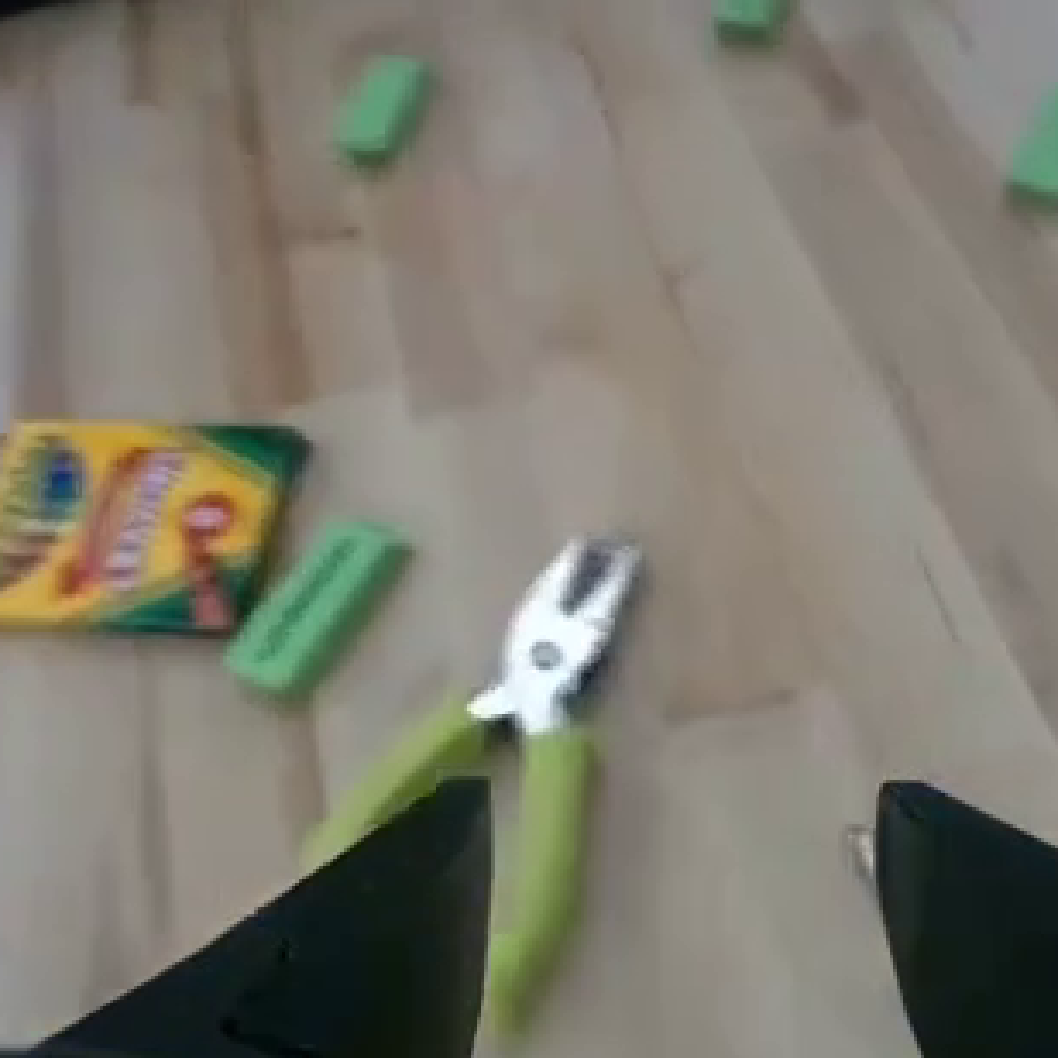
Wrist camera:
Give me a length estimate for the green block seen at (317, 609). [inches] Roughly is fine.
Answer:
Measured end to end, the green block seen at (317, 609) is approximately 2 in.
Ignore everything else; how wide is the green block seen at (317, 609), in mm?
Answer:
The green block seen at (317, 609) has a width of 25 mm.
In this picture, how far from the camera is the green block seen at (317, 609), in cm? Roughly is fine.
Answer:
The estimated depth of the green block seen at (317, 609) from the camera is 30 cm.
